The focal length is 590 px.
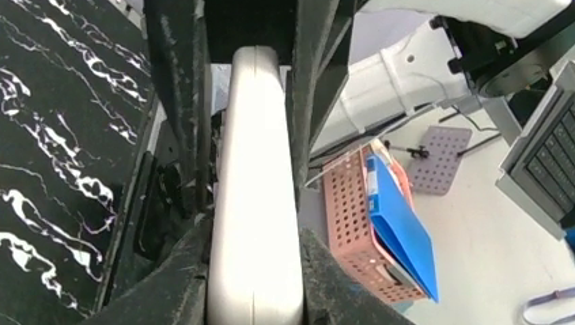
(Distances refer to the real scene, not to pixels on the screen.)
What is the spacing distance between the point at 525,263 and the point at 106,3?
2299 mm

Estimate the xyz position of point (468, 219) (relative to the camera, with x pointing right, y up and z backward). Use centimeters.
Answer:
(85.7, -27.1, -282.5)

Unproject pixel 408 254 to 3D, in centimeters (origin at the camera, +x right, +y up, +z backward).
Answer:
(19.4, -14.9, -95.7)

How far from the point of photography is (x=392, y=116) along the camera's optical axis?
1.789ft

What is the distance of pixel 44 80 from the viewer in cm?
56.7

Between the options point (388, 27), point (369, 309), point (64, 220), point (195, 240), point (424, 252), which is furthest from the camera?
point (424, 252)

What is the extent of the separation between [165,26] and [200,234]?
0.251 feet

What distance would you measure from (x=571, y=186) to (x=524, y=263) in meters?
1.721

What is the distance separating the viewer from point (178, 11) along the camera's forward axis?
17.4 cm

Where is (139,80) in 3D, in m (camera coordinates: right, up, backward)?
(-0.179, 0.098, -0.702)

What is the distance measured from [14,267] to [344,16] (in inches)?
14.43

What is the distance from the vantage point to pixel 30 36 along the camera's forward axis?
576 millimetres

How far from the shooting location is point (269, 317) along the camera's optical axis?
0.311 ft

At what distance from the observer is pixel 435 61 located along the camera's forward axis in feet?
1.692

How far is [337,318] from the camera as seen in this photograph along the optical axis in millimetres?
84

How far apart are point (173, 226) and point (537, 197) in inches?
22.49

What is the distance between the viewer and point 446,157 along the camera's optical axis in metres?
3.061

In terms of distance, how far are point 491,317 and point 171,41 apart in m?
2.573

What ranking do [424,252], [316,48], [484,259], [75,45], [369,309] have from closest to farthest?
1. [369,309]
2. [316,48]
3. [75,45]
4. [424,252]
5. [484,259]

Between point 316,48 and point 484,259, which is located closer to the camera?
point 316,48

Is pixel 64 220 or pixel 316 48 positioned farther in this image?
pixel 64 220

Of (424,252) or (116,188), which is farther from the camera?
(424,252)

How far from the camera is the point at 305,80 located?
0.567ft
